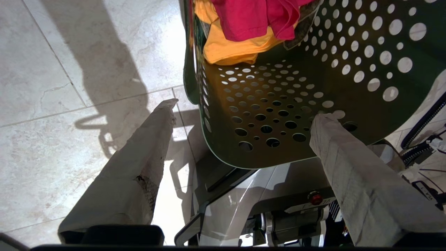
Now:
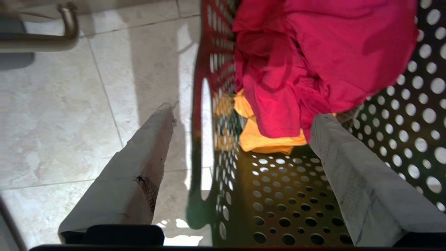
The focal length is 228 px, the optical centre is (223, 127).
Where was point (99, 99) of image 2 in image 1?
[16, 11]
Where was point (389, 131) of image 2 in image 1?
[349, 18]
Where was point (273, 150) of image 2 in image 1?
[238, 60]
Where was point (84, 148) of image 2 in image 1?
[15, 81]
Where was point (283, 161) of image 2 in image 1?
[249, 70]
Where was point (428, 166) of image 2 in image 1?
[382, 41]
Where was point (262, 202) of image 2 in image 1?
[234, 104]
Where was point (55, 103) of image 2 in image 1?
out of view
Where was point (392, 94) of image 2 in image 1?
out of view
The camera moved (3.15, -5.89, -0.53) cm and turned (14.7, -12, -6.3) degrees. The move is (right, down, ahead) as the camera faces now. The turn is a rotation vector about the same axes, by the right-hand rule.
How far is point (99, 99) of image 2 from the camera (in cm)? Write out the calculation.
In image 1: (16, 11)
Lens distortion: small
Corrected for the turn = (16, 11) rotated by (-14.7, 12, 6.3) degrees = (111, 73)
Disparity in y = 73 - 99 = -26 px
Pixels from centre = 73 - 127 = -54 px
Depth = (focal length × move down - pixels from centre × move ahead) / disparity = (228 × (-5.89) - (-54) × (-0.53)) / (-26) = (-1342.92 - 28.62) / (-26) = -1371.54 / (-26) = 52.8 cm
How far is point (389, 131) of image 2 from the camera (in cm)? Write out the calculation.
In image 1: (349, 18)
Lens distortion: small
Corrected for the turn = (349, 18) rotated by (-14.7, 12, 6.3) degrees = (415, 90)
Disparity in y = 90 - 131 = -41 px
Pixels from centre = 90 - 127 = -37 px
Depth = (focal length × move down - pixels from centre × move ahead) / disparity = (228 × (-5.89) - (-37) × (-0.53)) / (-41) = (-1342.92 - 19.61) / (-41) = -1362.53 / (-41) = 33.2 cm
